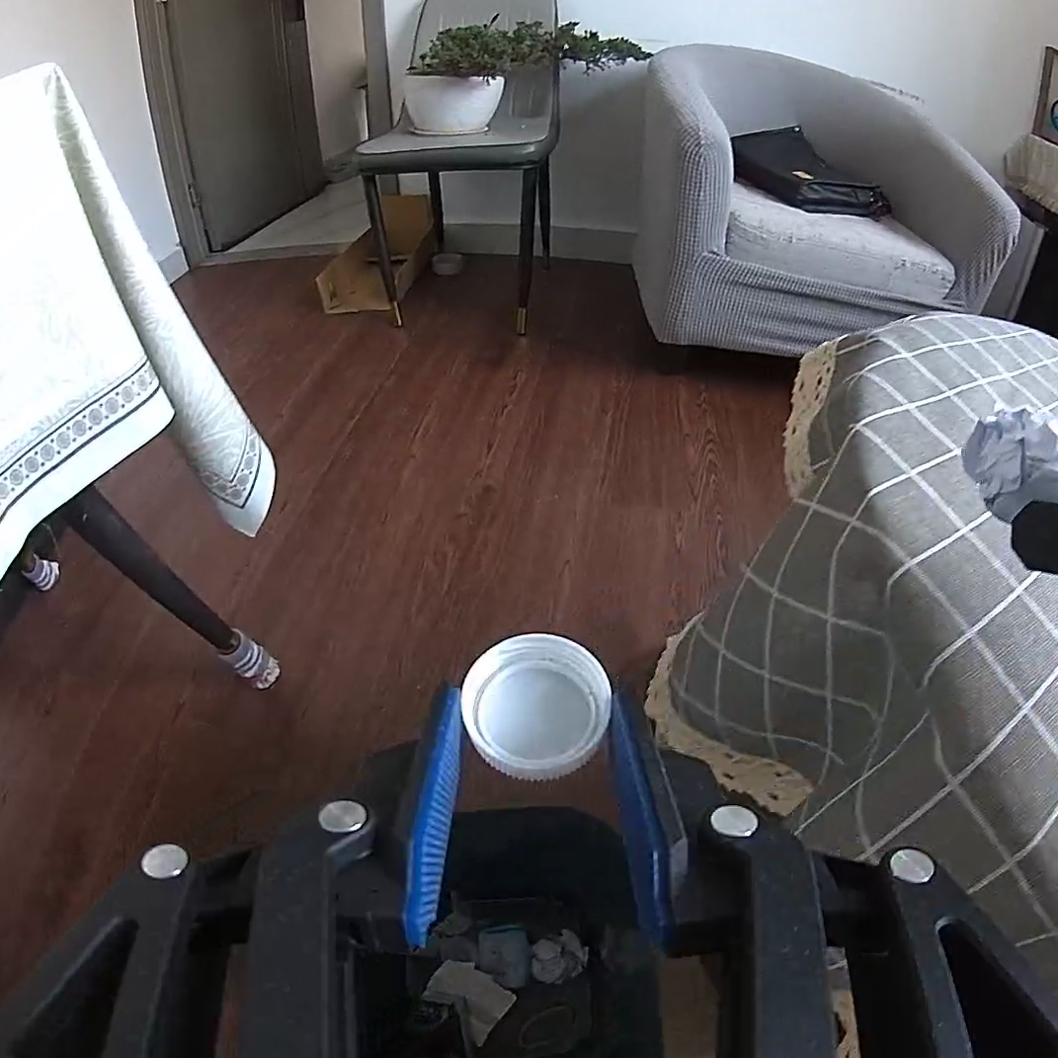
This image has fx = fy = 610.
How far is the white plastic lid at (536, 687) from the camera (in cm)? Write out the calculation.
Actual size ≈ 3.2 cm
Endpoints: (536, 634), (536, 779)
Size in the image = 779 - 634 = 145 px
Distance from the camera = focal length * actual size / size in the image = 610 * 3.2 / 145 = 13.5 cm
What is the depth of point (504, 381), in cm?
116.6
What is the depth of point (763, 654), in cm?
26.0
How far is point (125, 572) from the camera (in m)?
0.508
